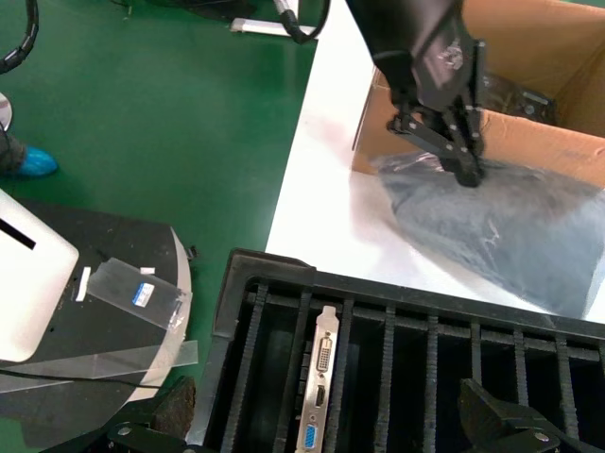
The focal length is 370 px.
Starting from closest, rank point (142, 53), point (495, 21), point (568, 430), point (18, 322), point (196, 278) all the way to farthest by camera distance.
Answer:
1. point (568, 430)
2. point (495, 21)
3. point (18, 322)
4. point (196, 278)
5. point (142, 53)

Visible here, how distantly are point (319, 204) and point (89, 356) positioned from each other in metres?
0.668

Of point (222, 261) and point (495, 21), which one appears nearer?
point (495, 21)

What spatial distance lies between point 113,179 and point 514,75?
1.269m

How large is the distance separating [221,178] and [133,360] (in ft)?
2.378

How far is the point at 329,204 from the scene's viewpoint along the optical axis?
0.529m

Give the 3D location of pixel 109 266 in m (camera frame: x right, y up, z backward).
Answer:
(-0.481, -0.093, -0.907)

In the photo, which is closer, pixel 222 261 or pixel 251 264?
pixel 251 264

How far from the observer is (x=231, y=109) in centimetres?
151.7

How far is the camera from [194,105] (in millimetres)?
1514

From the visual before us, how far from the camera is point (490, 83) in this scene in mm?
597

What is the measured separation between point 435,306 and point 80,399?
0.831m

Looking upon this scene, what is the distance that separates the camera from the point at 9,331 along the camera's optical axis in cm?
73.0

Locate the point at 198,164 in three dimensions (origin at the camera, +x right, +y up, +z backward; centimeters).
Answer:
(-39.5, 24.1, -138.7)

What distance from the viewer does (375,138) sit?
18.78 inches

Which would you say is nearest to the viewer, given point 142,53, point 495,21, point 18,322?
point 495,21

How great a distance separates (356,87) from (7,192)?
1.308 m

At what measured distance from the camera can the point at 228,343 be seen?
296 mm

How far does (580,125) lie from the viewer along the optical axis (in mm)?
532

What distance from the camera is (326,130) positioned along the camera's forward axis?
0.585m

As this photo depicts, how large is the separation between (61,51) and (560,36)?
1.856 metres

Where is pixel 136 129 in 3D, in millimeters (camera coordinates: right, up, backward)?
(-657, 389, -1441)

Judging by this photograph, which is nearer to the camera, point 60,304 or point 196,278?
point 60,304
